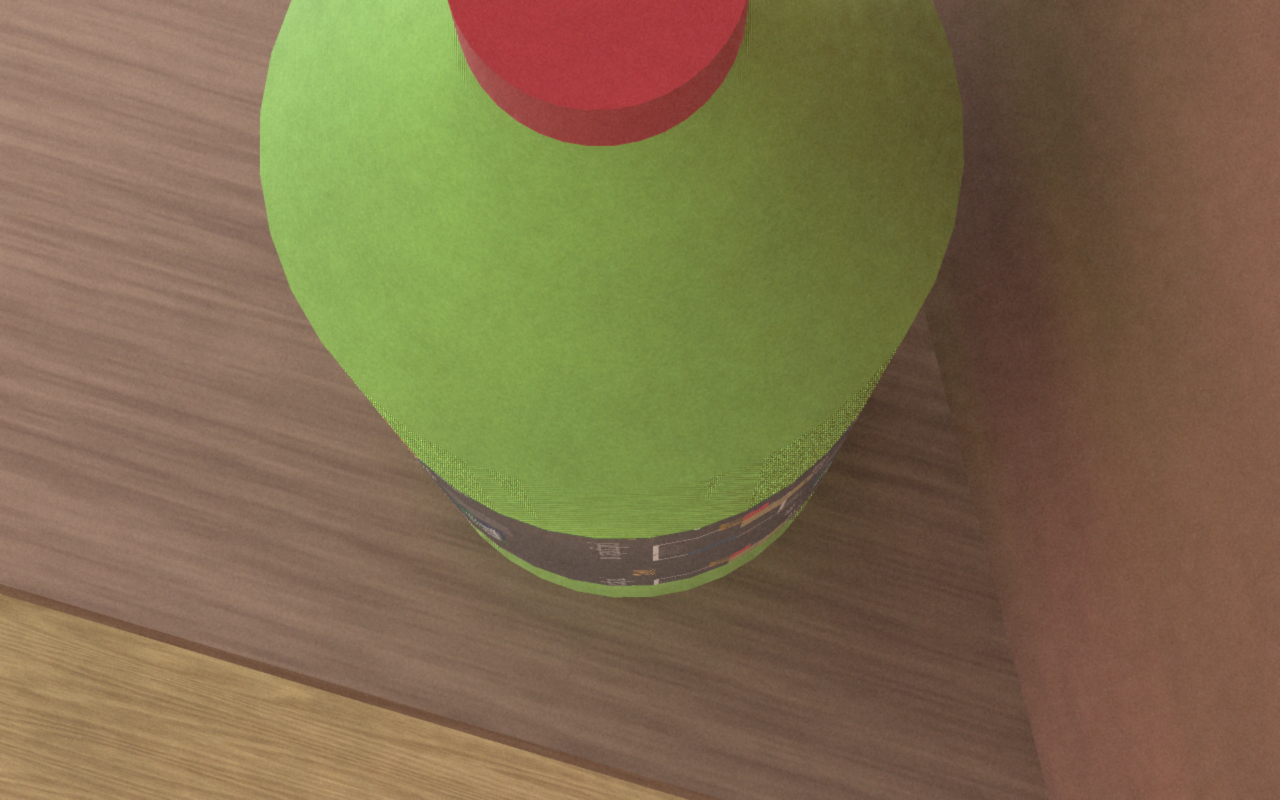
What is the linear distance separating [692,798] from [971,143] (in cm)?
16.5

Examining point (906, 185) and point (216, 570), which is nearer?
point (906, 185)

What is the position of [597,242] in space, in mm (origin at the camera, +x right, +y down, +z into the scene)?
(-5, -17, 298)

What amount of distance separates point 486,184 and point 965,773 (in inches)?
11.68

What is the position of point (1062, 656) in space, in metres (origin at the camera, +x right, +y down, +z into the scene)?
(0.077, 0.047, 0.501)

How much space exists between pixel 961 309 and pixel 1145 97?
0.192m

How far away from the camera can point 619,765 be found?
564 mm

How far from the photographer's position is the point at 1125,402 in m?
0.388

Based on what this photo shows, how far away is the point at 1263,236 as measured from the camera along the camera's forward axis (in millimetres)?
294

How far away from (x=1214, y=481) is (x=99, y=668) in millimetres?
971

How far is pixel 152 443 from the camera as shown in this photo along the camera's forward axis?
1.881 ft

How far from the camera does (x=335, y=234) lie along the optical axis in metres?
0.326

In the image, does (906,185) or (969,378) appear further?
(969,378)

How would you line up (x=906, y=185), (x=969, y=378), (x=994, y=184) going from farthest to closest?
(x=969, y=378), (x=994, y=184), (x=906, y=185)

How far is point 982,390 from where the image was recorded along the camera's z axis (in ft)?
1.709

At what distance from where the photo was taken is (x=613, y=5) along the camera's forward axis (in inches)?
10.44

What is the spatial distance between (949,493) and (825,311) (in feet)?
0.827

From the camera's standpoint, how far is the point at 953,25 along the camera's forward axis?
17.97 inches

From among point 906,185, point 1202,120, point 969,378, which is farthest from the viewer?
point 969,378

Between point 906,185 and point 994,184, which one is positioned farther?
point 994,184

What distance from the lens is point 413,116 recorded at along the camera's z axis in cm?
30.2

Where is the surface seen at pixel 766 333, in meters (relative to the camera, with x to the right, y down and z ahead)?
(0.015, -0.008, 0.320)

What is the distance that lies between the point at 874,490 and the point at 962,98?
0.418ft
